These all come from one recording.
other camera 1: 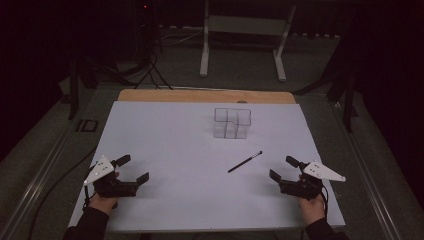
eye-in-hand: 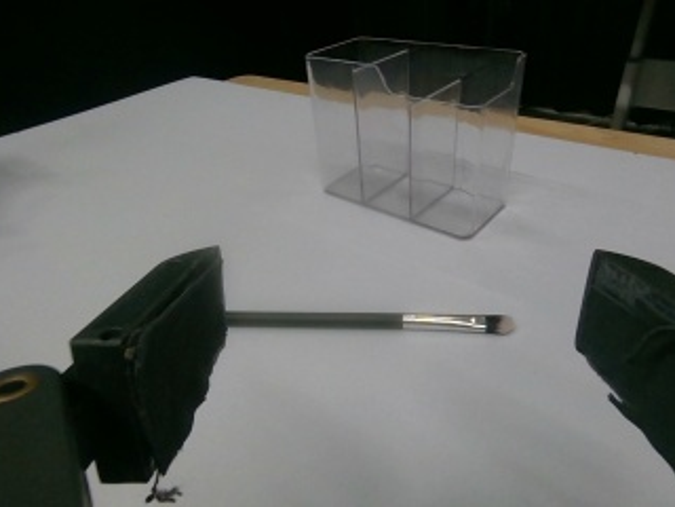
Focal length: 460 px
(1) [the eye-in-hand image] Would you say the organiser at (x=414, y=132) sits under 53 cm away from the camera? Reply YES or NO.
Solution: YES
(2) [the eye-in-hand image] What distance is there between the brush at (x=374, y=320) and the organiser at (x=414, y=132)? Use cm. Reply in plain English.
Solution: Estimated: 11.4 cm.
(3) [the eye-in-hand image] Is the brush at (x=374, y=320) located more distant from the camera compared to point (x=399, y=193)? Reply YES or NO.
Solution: NO
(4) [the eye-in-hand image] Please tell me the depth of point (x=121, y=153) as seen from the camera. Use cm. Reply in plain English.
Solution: 46.6 cm, roughly.
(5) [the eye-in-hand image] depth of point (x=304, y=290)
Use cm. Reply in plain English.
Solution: About 26.2 cm from the camera.
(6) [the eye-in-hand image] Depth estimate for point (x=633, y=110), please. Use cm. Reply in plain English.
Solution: It's 154.4 cm away.
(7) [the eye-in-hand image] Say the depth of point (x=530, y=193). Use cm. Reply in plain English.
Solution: The camera is 32.7 cm from point (x=530, y=193).
